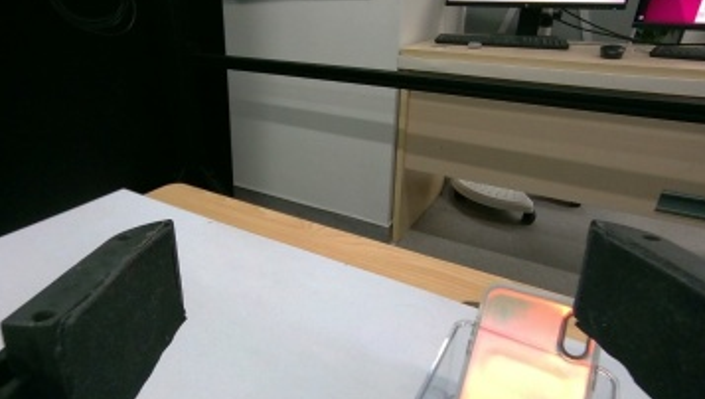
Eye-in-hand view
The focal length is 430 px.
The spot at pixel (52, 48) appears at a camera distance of 4 feet.
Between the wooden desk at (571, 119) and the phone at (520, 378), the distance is 4 feet.
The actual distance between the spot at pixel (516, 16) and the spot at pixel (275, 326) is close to 6 feet.
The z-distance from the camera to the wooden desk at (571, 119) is 4 feet.
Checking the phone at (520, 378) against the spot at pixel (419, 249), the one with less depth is the phone at (520, 378).
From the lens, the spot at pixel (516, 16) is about 6 feet away.
